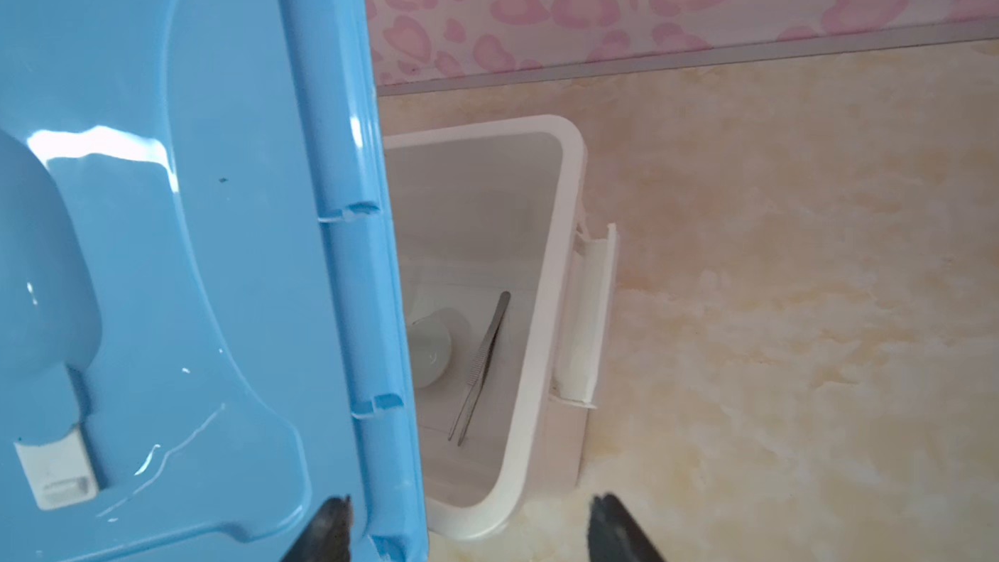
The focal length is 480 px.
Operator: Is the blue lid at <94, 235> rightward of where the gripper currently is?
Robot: No.
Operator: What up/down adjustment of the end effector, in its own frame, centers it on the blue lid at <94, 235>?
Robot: 0.024 m up.
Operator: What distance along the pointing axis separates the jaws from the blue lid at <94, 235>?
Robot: 0.074 m.
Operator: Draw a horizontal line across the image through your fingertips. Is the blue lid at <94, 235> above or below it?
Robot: Above.
